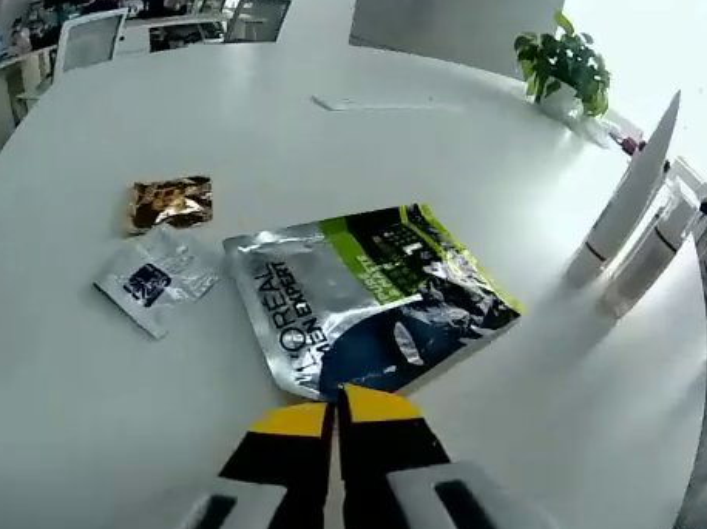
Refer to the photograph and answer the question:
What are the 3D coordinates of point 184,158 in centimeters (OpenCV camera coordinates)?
(-14.9, -9.4, 25.1)

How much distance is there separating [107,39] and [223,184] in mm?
1592

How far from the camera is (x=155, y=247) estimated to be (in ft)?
0.573

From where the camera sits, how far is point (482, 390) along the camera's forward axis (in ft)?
0.503

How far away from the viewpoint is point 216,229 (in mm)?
198

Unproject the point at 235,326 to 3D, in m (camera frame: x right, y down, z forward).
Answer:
(-0.058, 0.032, 0.154)

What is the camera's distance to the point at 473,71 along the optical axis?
1.061 metres

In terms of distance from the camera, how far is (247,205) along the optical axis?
0.220m

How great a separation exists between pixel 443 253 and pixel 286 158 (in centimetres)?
16.2

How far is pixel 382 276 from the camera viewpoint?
0.639ft

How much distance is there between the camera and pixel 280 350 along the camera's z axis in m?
0.150

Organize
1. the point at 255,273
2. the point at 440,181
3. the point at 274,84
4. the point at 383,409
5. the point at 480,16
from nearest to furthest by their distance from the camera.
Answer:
the point at 383,409 → the point at 255,273 → the point at 440,181 → the point at 274,84 → the point at 480,16

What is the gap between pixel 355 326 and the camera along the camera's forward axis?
0.549 ft

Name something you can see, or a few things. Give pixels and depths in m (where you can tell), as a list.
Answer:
- small silver sachet (155, 283): 0.157 m
- white table (34, 397)
- small gold packet (170, 201): 0.205 m
- potted plant (562, 64): 0.700 m
- big silver-and-green pouch (371, 315): 0.174 m

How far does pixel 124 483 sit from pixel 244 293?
11.7 cm

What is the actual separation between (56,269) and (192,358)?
4.71 inches

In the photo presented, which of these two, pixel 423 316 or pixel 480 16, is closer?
pixel 423 316

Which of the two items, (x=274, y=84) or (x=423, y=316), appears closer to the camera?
(x=423, y=316)
